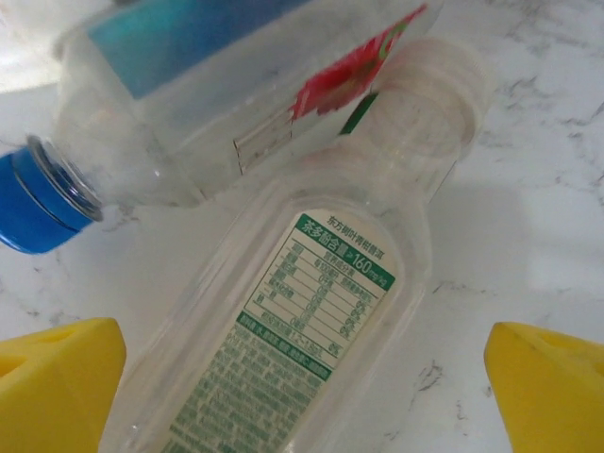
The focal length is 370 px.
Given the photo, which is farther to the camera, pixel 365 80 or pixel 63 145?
pixel 365 80

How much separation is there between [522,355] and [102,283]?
13.7 centimetres

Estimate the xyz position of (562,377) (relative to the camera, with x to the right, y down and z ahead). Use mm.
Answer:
(49, 28, 68)

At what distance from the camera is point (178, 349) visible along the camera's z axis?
84 millimetres

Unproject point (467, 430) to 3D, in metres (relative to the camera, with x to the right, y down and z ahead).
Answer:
(0.069, 0.085, 0.151)

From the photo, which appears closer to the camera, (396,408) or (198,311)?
(198,311)

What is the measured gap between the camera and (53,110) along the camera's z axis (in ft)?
0.47

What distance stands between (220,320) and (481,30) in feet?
0.59

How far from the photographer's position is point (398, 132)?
113mm

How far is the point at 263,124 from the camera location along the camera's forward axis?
0.354ft

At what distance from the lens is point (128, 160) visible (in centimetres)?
10.1

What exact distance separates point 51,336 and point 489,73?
195 mm

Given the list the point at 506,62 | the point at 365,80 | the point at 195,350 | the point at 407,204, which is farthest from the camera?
the point at 506,62

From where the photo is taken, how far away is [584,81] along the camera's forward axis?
7.07 inches

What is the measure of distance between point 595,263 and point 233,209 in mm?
166

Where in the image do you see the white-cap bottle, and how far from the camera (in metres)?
(321,284), 0.091 metres

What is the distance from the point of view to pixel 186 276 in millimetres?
143

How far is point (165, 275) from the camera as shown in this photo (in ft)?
0.47
